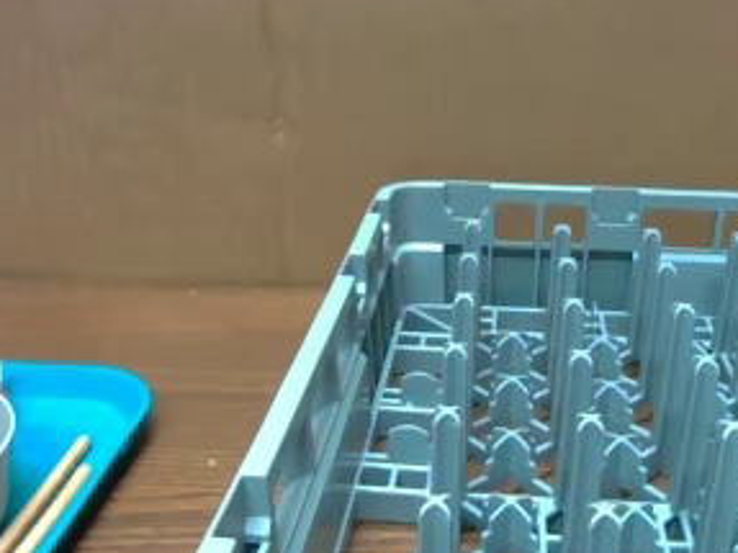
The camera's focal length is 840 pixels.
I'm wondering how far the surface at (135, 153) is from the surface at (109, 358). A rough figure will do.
16 centimetres.

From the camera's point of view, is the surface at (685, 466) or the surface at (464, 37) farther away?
The surface at (464, 37).

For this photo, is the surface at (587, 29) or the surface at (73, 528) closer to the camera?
The surface at (73, 528).

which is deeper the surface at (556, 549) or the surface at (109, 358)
The surface at (109, 358).

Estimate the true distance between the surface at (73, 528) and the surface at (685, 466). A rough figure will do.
28 centimetres.

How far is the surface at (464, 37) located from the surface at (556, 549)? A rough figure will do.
35 centimetres.

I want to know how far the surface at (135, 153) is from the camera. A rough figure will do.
63 centimetres.

